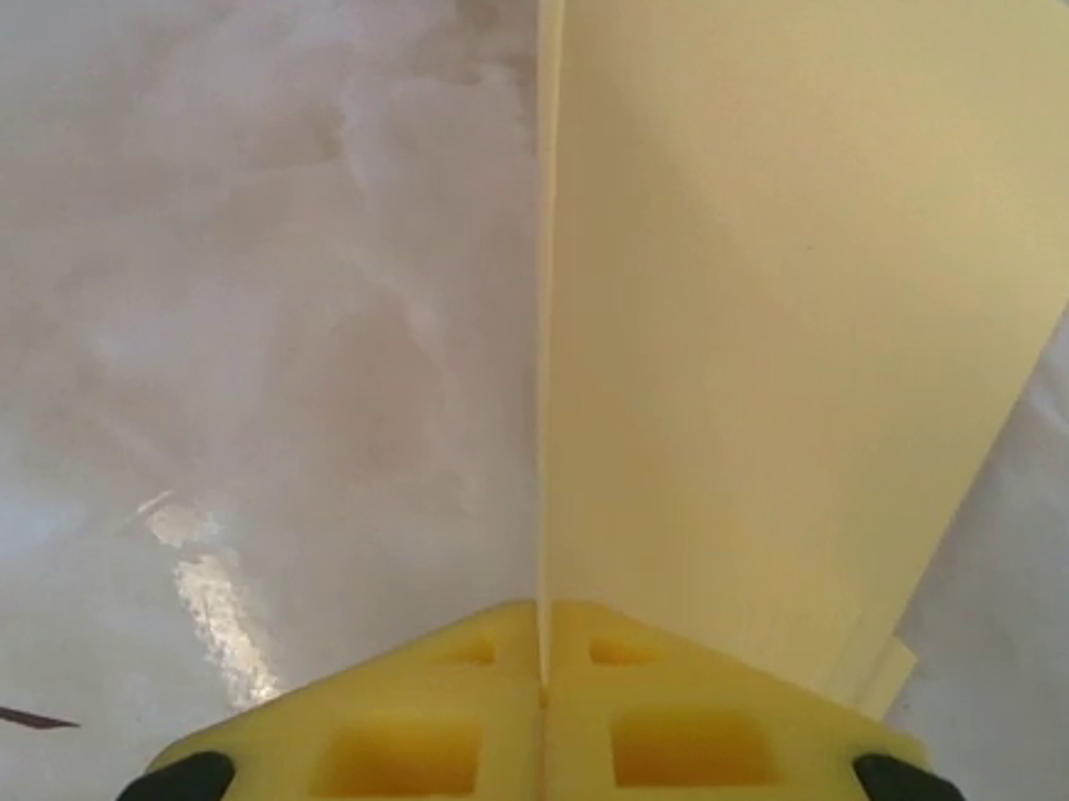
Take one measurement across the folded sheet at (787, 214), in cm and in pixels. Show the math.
Actual size ≈ 8.8 cm
Edge pixels: (539, 101), (1048, 333)
Apparent size = √((1048 - 539)² + (333 - 101)²) = 559 px
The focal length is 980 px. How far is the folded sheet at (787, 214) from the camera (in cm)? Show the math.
Depth = focal length · actual size / apparent size = 980 · 8.8 / 559 = 15.4 cm
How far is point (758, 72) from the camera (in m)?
0.17
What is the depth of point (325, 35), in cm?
15.1
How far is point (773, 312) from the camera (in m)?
0.14
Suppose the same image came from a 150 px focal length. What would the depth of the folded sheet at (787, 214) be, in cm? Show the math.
Depth = focal length · actual size / apparent size = 150 · 8.8 / 559 = 2.4 cm
